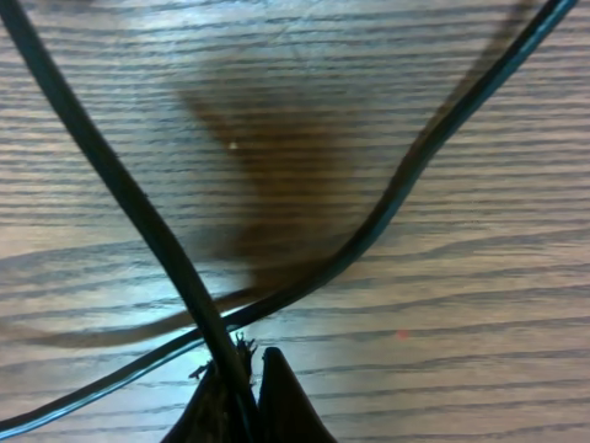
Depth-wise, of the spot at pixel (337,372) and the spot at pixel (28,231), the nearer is the spot at pixel (28,231).
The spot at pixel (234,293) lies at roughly 11.3cm from the camera.
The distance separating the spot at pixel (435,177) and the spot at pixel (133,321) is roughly 9.4cm.
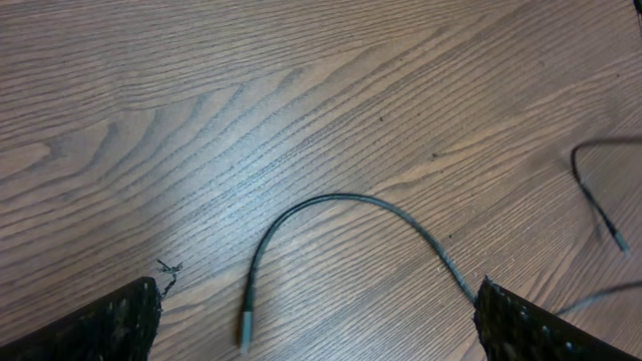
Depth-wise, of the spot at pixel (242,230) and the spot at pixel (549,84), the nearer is the spot at pixel (242,230).
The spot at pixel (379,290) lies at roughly 27.1cm from the camera.
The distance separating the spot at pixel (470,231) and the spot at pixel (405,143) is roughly 10.9cm.
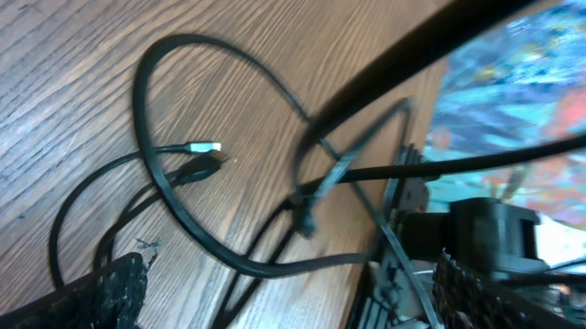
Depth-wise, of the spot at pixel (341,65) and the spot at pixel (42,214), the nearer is the spot at pixel (42,214).
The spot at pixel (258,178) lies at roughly 30.2cm from the camera.
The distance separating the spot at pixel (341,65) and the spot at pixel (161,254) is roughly 32.4cm.
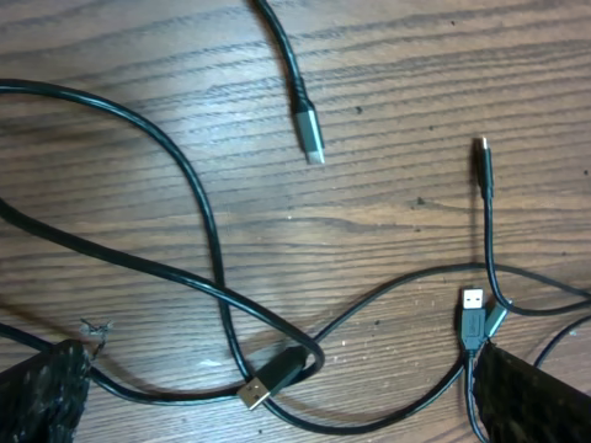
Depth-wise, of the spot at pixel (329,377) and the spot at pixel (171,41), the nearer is the spot at pixel (171,41).
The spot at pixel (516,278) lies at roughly 27.9cm from the camera.
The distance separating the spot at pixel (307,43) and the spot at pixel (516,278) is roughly 21.1cm.
